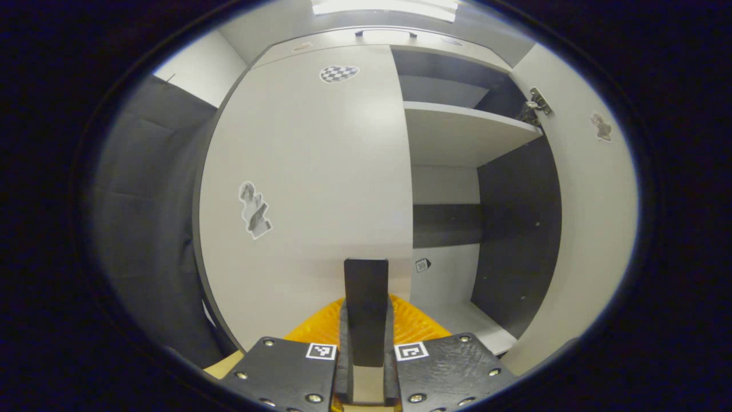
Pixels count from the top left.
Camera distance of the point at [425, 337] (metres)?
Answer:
Its depth is about 0.067m.
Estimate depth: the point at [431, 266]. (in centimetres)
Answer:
Somewhere near 40.0cm.
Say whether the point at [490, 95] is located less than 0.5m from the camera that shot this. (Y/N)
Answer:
Y
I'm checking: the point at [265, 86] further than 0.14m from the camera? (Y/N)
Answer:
Y
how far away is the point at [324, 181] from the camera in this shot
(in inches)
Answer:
Looks like 6.2in.
